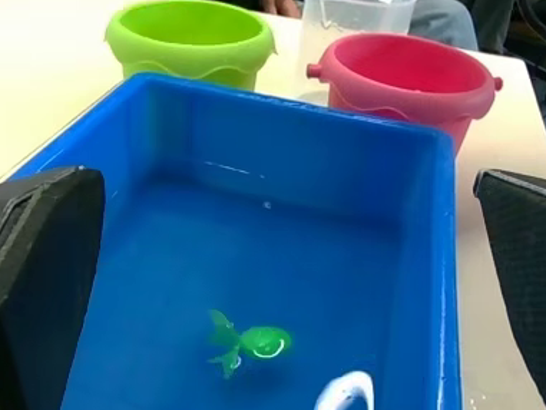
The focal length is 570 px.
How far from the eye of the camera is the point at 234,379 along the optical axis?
23.3 cm

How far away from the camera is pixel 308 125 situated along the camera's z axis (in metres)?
0.33

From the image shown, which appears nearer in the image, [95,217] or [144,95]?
[95,217]

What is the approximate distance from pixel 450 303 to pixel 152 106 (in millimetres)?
215

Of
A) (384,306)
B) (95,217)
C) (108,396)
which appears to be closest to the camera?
(95,217)

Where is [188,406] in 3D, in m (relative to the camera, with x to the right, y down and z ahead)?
(-0.034, 0.080, 0.221)

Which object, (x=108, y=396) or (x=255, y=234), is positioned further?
(x=255, y=234)

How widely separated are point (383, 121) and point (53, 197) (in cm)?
26.7

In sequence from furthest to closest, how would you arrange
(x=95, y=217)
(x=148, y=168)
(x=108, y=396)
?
1. (x=148, y=168)
2. (x=108, y=396)
3. (x=95, y=217)

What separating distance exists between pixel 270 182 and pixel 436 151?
0.332ft

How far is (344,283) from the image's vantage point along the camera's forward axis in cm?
29.3

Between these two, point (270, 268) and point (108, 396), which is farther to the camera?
point (270, 268)

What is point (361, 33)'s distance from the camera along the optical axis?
0.41 meters

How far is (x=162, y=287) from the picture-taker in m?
0.28

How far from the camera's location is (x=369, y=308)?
27.6 cm

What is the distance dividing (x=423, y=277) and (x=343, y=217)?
0.12m

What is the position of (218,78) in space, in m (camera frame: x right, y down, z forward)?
(-0.035, -0.079, 0.356)

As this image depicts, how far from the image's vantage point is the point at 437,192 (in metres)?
0.26

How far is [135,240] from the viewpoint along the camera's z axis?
0.31 meters

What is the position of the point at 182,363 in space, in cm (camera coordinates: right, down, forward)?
(-3.9, 6.8, 23.8)

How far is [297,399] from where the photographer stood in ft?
0.74

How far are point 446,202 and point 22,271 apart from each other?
21.9 cm

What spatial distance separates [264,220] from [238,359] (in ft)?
0.37
